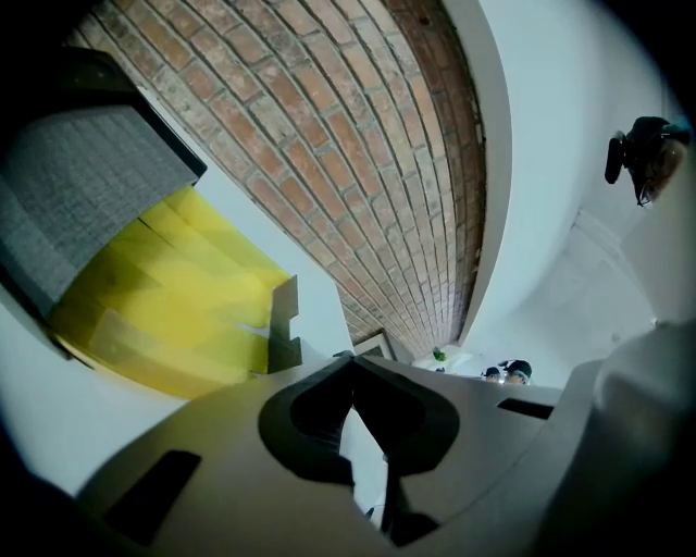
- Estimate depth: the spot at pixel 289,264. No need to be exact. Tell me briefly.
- About 0.36 metres.
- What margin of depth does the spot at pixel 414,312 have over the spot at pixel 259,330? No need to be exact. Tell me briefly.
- Estimated 0.80 metres.
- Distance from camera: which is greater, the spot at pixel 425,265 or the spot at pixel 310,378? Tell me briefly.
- Probably the spot at pixel 425,265.
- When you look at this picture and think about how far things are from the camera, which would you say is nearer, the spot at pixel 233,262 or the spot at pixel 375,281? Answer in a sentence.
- That's the spot at pixel 233,262.
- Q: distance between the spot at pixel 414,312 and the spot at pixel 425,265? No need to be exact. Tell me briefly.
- Estimated: 0.41 metres.
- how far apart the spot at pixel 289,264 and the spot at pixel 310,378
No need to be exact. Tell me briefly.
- 0.32 metres or so.
